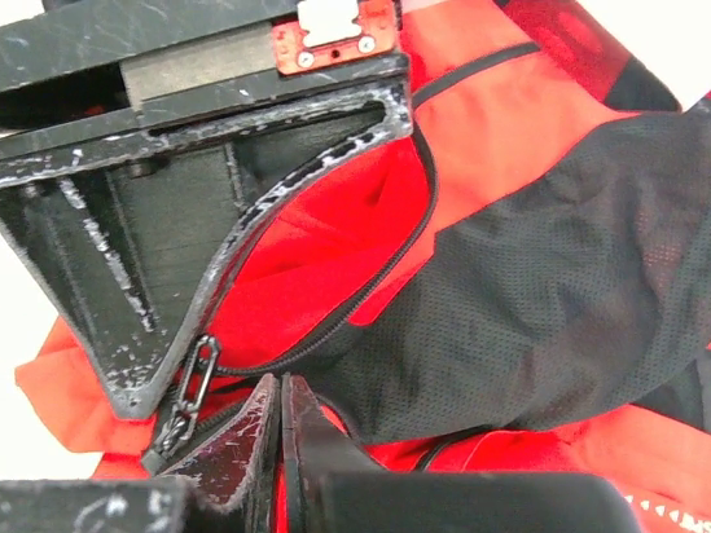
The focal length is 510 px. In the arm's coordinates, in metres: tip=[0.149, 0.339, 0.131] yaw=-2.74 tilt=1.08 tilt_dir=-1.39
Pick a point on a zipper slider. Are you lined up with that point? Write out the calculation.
Zipper slider: pixel (176, 432)
Going straight down, the gripper lands at: (237, 387)
Error right in the image ≈ -0.025 m
Error up in the image ≈ -0.015 m
Image right, in the arm's axes = (cos(yaw), sin(yaw)) = (cos(-2.74), sin(-2.74)) = (-0.920, -0.391)
Image up, in the arm's axes = (-sin(yaw), cos(yaw)) = (0.391, -0.920)
Move = error right × image right + error up × image up = -0.025 × (-0.920, -0.391) + (-0.015) × (0.391, -0.920) = (0.017, 0.024) m
New position = tip + move = (0.149, 0.339) + (0.017, 0.024) = (0.166, 0.363) m
Distance to move = √(0.017² + 0.024²) = 0.029 m
Lined up (within 0.02 m)? 0.029 ≥ 0.02, so no
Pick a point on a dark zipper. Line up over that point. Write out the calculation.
Dark zipper: pixel (456, 76)
Going straight down, the gripper lands at: (237, 387)
Error right in the image ≈ 0.125 m
Error up in the image ≈ 0.172 m
Image right, in the arm's axes = (cos(yaw), sin(yaw)) = (cos(-2.74), sin(-2.74)) = (-0.920, -0.391)
Image up, in the arm's axes = (-sin(yaw), cos(yaw)) = (0.391, -0.920)
Move = error right × image right + error up × image up = 0.125 × (-0.920, -0.391) + 0.172 × (0.391, -0.920) = (-0.048, -0.207) m
New position = tip + move = (0.149, 0.339) + (-0.048, -0.207) = (0.101, 0.132) m
Distance to move = √((-0.048)² + (-0.207)²) = 0.212 m
Lined up before moving (within 0.02 m)? 0.212 ≥ 0.02, so no
